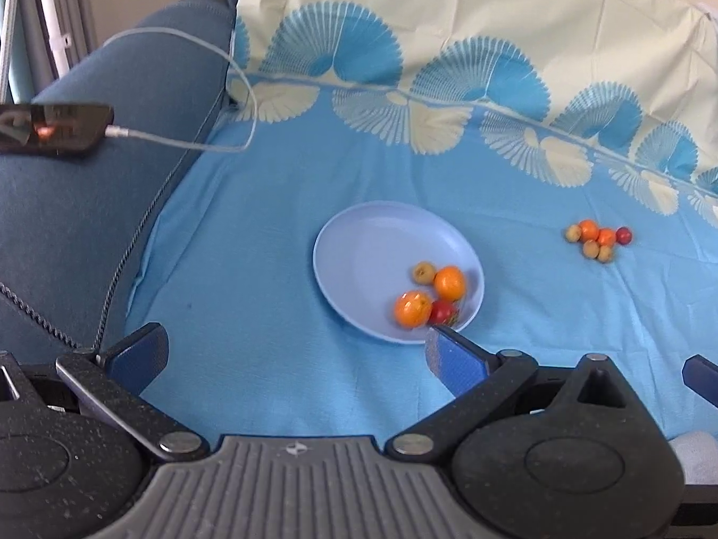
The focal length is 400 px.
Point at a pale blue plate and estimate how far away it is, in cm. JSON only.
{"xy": [364, 249], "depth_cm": 45.0}
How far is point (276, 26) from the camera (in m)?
0.626
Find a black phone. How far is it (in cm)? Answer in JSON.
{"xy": [40, 129], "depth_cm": 30.6}
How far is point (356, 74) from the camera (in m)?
0.676
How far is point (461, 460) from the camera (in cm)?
5.3
